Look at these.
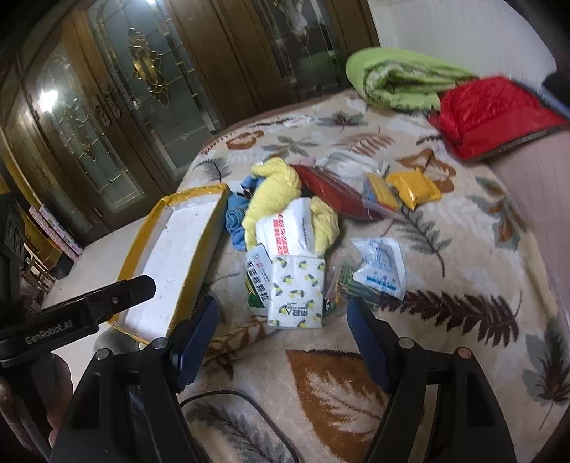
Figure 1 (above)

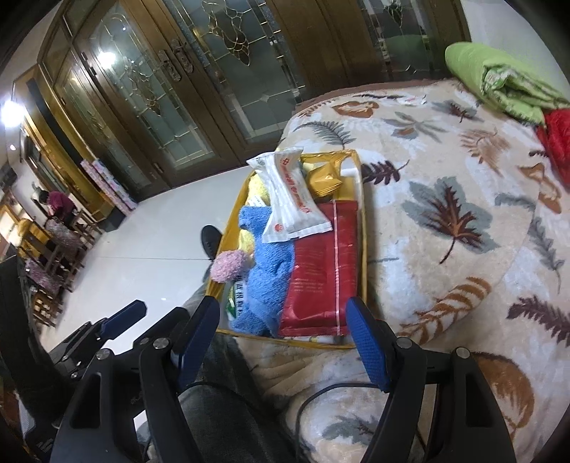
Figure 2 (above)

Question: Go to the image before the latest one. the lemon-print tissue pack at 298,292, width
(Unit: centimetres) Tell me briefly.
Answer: 5.1 cm

